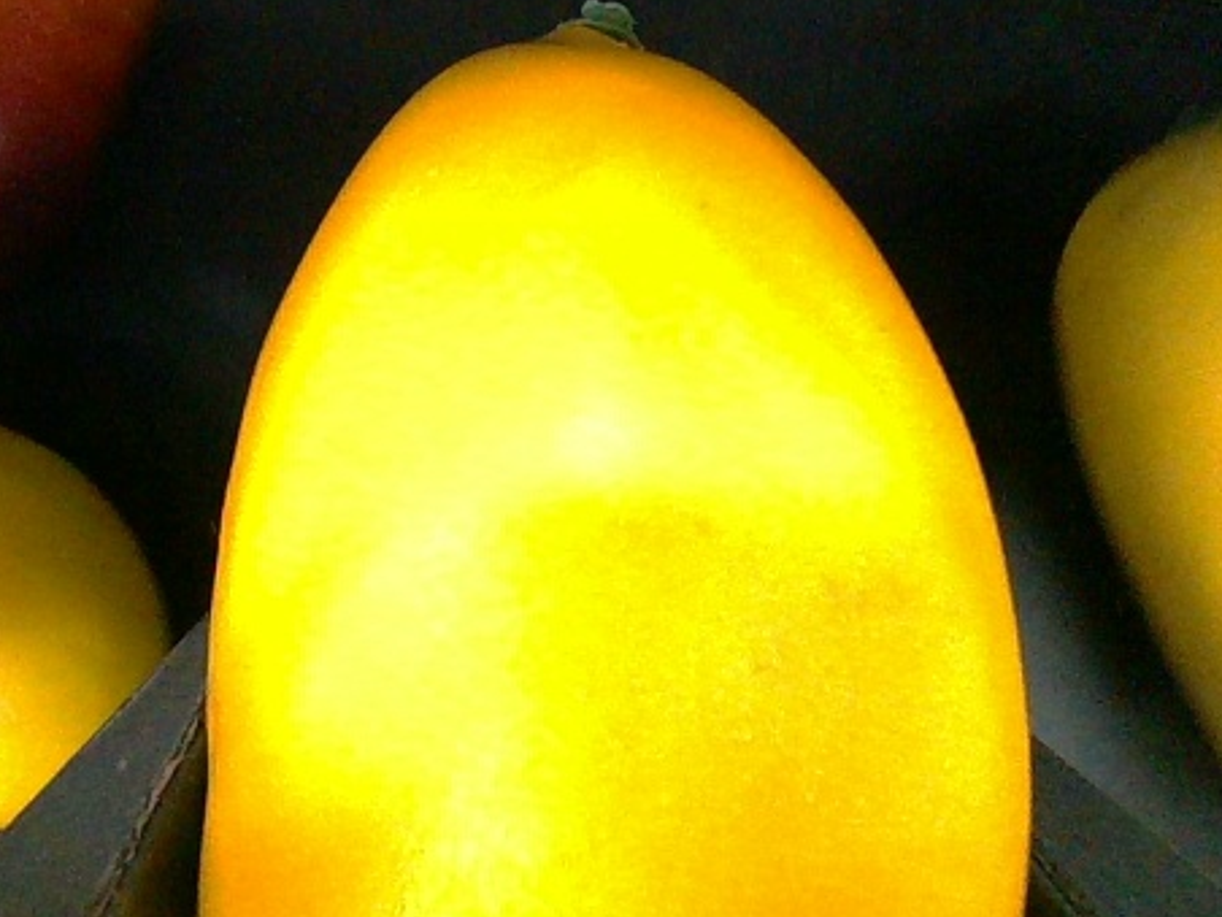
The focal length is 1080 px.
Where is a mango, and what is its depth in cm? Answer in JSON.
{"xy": [598, 496], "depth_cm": 6.3}
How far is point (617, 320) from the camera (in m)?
0.064
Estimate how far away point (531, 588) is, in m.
0.062
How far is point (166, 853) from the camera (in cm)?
7.0
